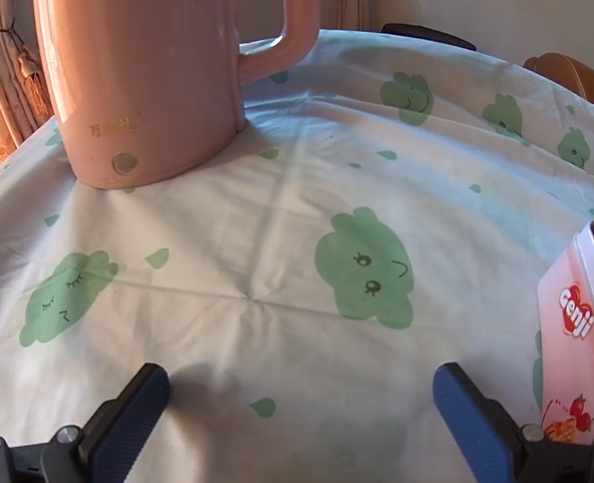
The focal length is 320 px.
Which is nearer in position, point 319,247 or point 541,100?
point 319,247

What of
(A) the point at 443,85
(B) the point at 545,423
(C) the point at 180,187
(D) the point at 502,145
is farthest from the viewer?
(A) the point at 443,85

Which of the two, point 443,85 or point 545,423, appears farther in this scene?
point 443,85

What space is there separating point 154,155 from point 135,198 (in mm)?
28

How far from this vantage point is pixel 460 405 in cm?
7.9

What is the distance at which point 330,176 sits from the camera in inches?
7.12

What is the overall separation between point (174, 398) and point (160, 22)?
0.595 feet

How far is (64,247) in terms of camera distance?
15.0 cm

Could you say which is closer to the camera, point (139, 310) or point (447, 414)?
point (447, 414)

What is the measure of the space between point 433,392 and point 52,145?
12.06 inches

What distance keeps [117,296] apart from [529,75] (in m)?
0.40

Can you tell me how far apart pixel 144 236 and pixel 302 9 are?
173 millimetres

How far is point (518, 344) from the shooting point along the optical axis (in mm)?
112

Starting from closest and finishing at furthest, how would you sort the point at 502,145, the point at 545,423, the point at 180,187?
the point at 545,423 → the point at 180,187 → the point at 502,145

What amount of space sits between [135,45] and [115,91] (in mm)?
28

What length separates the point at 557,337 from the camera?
10.0 centimetres

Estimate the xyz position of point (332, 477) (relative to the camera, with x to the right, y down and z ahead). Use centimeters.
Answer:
(1.2, 7.6, 8.2)

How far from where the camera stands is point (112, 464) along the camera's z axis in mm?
57

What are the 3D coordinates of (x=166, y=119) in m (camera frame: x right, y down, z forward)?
(-0.076, -0.073, 0.166)

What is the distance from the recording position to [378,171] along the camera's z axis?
0.611ft

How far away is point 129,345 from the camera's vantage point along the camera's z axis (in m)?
0.11

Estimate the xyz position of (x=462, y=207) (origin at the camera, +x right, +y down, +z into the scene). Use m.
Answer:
(0.096, -0.022, 0.168)

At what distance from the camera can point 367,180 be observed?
0.18 m
